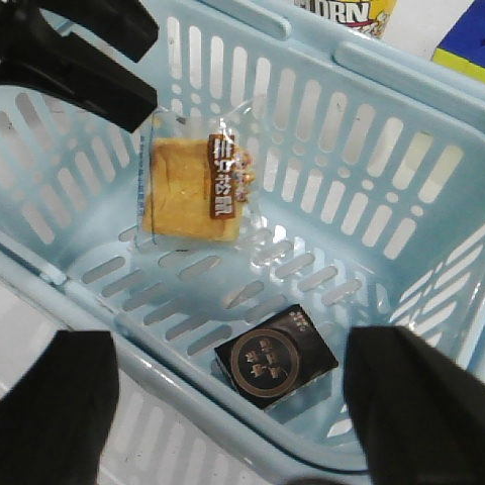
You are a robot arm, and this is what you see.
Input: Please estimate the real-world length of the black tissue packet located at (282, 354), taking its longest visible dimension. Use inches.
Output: 2.8 in
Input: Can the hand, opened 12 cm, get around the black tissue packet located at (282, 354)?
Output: yes
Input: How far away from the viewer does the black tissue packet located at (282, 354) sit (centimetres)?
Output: 35.7 cm
